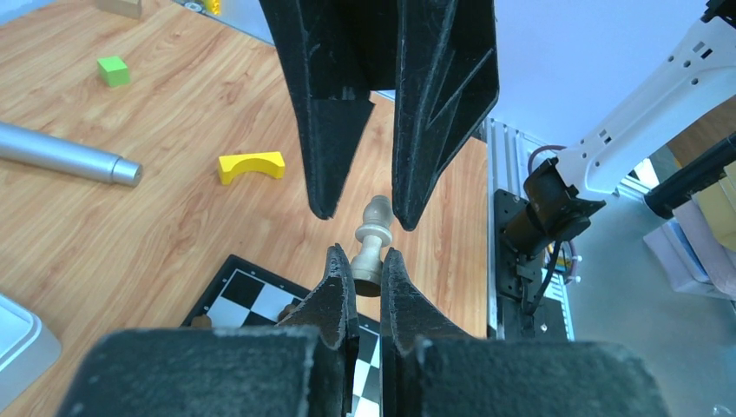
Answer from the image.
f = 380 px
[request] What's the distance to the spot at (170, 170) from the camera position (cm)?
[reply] About 43.6cm from the camera.
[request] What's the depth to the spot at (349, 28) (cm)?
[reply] 16.3cm or so.
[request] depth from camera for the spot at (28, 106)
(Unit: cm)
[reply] Somewhere near 41.9cm.
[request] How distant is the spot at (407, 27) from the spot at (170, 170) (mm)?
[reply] They're about 401mm apart.
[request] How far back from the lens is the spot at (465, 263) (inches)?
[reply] The spot at (465, 263) sits about 20.2in away.
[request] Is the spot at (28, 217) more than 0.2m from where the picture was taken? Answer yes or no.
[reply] yes
